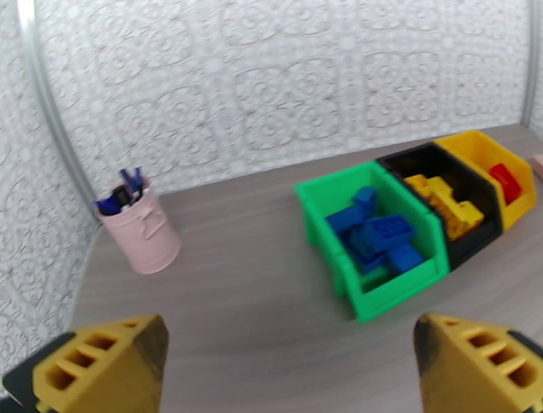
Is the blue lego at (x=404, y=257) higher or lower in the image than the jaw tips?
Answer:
higher
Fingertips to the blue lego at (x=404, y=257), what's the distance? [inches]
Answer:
9.8
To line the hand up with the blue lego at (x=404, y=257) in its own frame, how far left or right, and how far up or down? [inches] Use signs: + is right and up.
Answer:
(5.3, -4.4)
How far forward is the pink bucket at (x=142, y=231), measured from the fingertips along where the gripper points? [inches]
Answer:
8.7
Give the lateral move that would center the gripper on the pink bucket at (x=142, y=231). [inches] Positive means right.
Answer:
-7.4
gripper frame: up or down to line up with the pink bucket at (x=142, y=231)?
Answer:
down
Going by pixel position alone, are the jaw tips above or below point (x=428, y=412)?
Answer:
above
